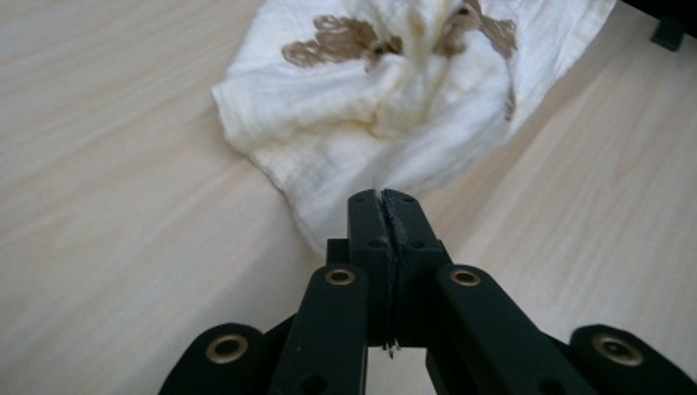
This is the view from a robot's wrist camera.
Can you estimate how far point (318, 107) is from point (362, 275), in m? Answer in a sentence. The direct distance between point (362, 275) and point (318, 107) works out to 0.133m.
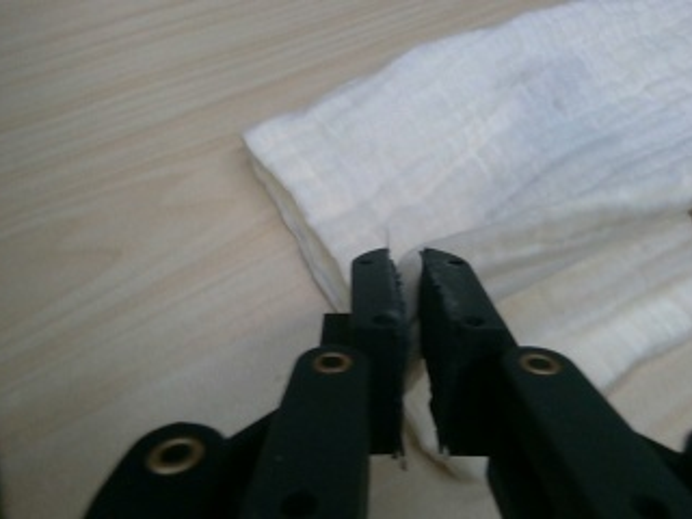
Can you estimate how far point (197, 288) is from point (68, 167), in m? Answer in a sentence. The direct distance between point (68, 167) and point (197, 288) works out to 0.080m.
